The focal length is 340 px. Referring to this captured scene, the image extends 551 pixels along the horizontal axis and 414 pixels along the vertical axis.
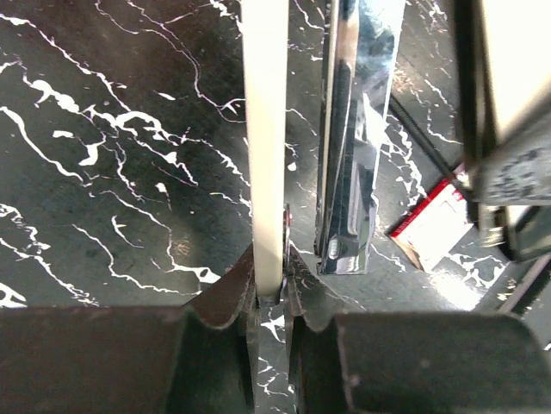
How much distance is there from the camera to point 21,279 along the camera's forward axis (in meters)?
0.22

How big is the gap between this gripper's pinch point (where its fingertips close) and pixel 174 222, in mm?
106

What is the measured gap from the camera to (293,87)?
0.23 metres

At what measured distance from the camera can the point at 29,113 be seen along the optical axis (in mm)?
206

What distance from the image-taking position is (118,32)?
20.8cm

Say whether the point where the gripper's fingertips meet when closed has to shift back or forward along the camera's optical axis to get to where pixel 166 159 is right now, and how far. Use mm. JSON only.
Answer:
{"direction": "forward", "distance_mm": 74}

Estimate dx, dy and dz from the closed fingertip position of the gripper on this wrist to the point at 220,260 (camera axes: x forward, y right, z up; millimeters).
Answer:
(89, -38, -17)

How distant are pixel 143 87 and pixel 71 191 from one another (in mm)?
82

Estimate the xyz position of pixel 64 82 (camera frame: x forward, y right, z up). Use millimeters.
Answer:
(207, -133, 80)

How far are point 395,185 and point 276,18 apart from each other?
0.21 metres

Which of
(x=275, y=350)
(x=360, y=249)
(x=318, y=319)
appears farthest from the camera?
(x=275, y=350)

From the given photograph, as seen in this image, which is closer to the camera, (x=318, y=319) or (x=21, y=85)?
(x=318, y=319)

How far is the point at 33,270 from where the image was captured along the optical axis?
0.22 m

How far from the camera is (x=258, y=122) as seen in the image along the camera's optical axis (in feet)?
0.24

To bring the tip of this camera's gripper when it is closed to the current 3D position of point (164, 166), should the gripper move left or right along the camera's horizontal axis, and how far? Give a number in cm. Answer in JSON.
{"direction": "left", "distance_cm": 7.3}

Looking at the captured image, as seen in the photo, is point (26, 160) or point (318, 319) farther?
point (26, 160)

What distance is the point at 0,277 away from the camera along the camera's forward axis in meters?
0.21

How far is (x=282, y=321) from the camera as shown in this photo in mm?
253

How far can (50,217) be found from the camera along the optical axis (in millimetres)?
216

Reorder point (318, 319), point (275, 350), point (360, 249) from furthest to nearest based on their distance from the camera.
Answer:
point (275, 350), point (360, 249), point (318, 319)

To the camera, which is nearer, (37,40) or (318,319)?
(318,319)

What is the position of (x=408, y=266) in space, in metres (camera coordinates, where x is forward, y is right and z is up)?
(0.265, 0.104, -0.045)

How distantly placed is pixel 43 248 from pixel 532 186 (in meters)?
0.26

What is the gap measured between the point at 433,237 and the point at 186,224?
182mm

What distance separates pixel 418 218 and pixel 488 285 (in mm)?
97

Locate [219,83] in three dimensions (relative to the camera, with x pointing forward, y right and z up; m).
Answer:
(0.223, -0.038, 0.084)

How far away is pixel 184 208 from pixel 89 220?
6.2 cm
